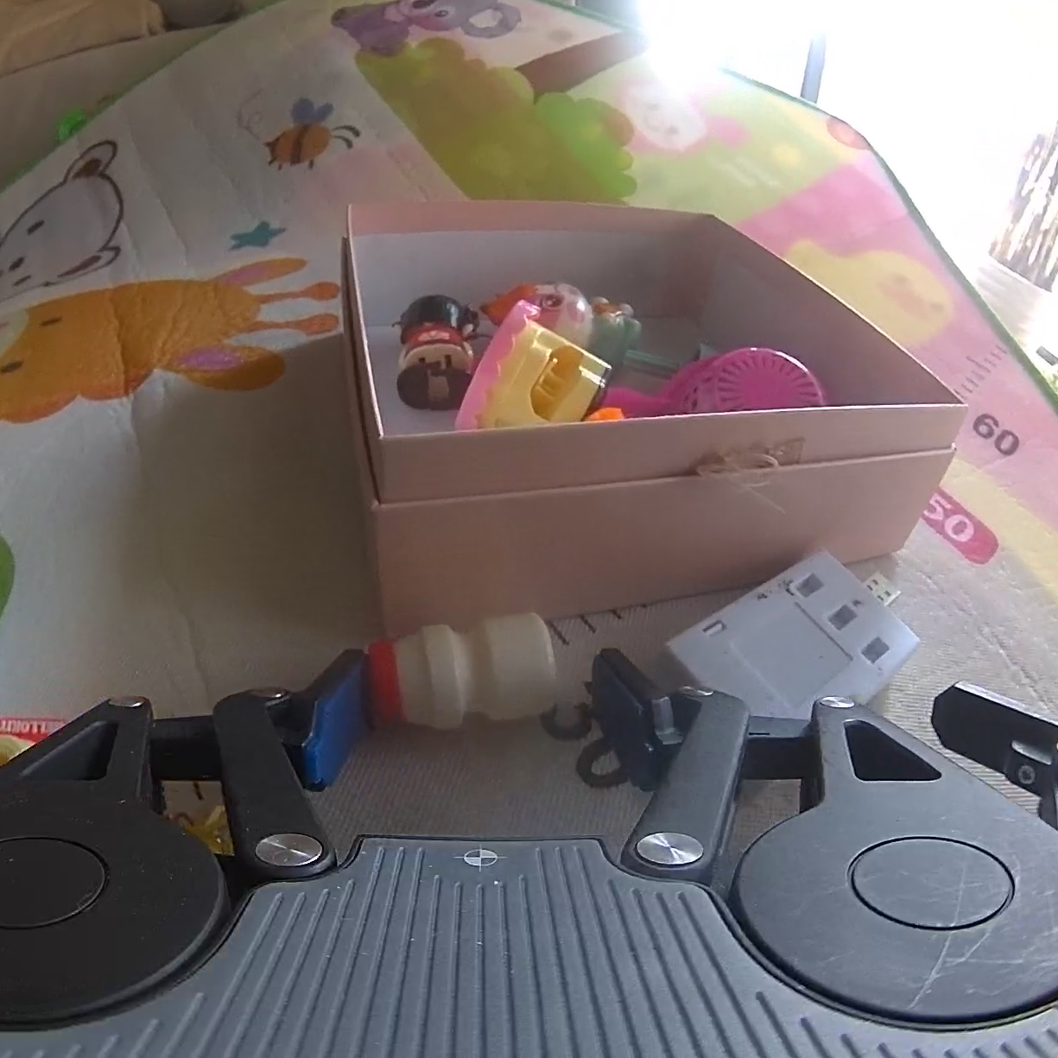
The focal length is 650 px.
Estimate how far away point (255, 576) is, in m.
0.194
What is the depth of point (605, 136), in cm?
44.0
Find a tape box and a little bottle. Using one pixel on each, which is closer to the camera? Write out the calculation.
Tape box: at (4, 742), depth ≈ 11.4 cm
Little bottle: at (469, 677), depth ≈ 14.8 cm
Compare the depths: 11.4 < 14.8
Closer: tape box
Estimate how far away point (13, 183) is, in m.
0.509
